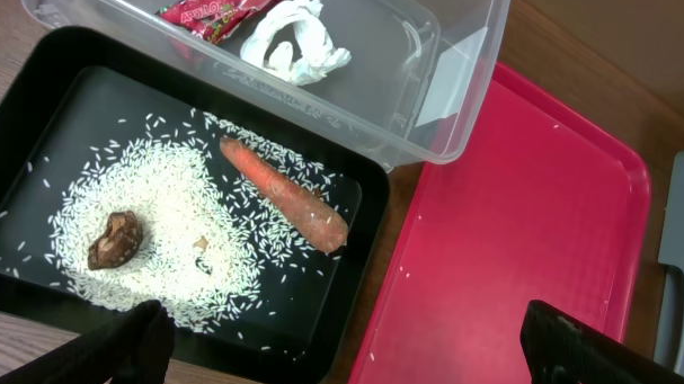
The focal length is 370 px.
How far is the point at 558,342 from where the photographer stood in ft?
0.256

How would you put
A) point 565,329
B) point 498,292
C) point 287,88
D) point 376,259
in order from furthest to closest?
point 498,292, point 376,259, point 287,88, point 565,329

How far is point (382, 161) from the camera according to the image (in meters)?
0.315

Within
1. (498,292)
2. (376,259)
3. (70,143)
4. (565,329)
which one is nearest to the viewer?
(565,329)

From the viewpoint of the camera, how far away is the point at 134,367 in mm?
82

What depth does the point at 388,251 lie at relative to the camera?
345 millimetres

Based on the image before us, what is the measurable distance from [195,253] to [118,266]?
0.173 feet

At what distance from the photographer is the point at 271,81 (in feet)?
0.752

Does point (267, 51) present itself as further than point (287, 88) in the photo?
Yes

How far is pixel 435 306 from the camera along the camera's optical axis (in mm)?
352

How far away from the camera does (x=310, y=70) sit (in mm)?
309

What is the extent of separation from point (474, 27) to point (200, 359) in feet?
1.117

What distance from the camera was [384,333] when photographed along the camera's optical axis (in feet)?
1.092

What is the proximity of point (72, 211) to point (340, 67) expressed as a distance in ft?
0.818

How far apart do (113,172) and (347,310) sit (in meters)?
0.211

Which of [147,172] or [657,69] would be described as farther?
[657,69]

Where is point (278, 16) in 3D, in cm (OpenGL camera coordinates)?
(-5.2, 14.6, -30.2)

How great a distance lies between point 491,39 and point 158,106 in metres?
0.269

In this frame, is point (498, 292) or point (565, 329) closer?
point (565, 329)

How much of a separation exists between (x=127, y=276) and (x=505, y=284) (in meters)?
0.350

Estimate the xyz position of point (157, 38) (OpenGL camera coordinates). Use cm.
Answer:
(-11.7, 9.7, -23.1)

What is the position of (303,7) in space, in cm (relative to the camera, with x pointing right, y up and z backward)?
(-3.2, 15.6, -30.7)

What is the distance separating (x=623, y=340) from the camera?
42.6cm
